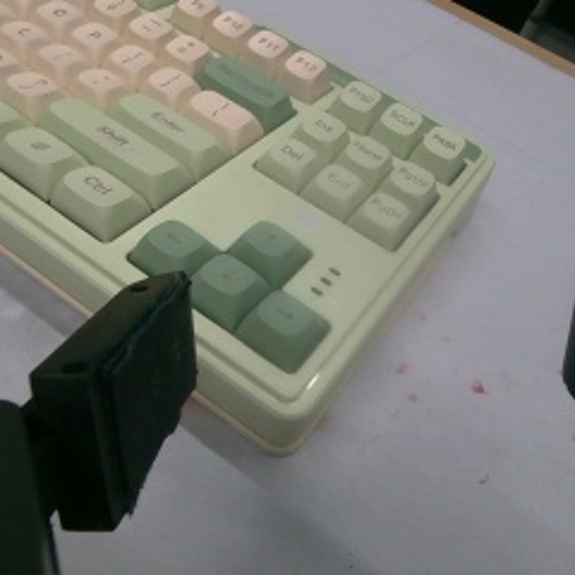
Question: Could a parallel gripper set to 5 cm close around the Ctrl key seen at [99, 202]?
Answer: Yep.

